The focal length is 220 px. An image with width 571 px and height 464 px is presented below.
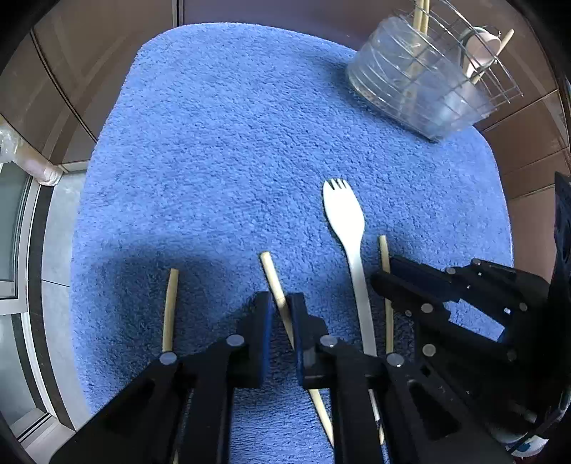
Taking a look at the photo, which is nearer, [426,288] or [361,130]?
[426,288]

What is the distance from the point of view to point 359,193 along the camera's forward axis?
15.1 cm

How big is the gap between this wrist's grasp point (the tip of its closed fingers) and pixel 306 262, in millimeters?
26

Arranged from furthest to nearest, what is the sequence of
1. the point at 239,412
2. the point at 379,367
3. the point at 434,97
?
the point at 434,97 > the point at 239,412 > the point at 379,367

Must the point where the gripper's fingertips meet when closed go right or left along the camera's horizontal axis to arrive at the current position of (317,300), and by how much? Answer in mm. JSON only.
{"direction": "right", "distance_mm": 22}

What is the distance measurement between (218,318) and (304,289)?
0.054m

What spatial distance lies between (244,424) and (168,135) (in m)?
0.203

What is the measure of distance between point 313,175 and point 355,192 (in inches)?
1.31

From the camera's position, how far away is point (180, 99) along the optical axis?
0.128 m

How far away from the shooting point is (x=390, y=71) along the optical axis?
0.122m

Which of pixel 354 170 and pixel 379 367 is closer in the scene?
pixel 379 367

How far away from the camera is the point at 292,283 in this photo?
129 millimetres

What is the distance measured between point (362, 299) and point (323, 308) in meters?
0.028

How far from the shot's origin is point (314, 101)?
0.507 ft

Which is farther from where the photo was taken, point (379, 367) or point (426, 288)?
point (426, 288)

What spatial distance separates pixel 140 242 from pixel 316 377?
116 millimetres

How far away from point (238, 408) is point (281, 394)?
0.030 metres

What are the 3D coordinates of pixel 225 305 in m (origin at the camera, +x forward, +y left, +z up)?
(0.118, 0.033, -0.037)

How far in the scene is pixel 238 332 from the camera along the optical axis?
0.293 ft

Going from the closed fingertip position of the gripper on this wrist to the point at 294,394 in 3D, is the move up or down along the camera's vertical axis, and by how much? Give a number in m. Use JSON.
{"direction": "down", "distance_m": 0.066}

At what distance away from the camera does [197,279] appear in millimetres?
116

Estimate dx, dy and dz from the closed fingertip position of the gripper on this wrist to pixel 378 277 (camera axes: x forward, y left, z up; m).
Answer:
(0.002, -0.063, 0.011)

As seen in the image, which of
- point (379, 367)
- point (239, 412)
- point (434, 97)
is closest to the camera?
point (379, 367)

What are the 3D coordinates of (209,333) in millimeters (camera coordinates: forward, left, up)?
(113, 42, -53)

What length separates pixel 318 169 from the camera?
0.145m

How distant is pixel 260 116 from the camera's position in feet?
0.462

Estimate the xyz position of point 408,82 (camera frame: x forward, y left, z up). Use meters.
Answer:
(0.125, -0.106, 0.132)
